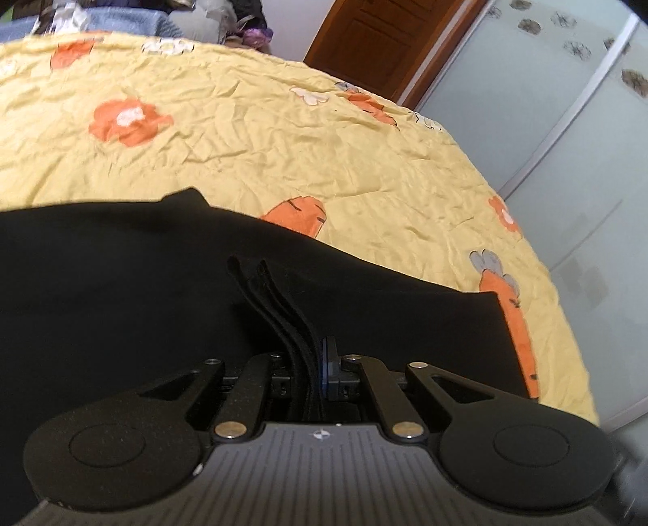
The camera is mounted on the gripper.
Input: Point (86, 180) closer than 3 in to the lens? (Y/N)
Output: N
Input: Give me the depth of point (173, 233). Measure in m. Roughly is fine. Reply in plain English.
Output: Along the camera's viewing axis, point (173, 233) is 0.16 m out.
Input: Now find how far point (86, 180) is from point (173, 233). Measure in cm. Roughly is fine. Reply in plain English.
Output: The vector from point (173, 233) to point (86, 180) has a length of 10 cm.
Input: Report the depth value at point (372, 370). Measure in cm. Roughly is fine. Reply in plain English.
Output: From the viewpoint of this photo, point (372, 370) is 9 cm away.
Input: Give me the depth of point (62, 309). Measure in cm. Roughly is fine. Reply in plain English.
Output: The depth of point (62, 309) is 12 cm.
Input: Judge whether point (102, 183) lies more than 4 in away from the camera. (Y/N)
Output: Y
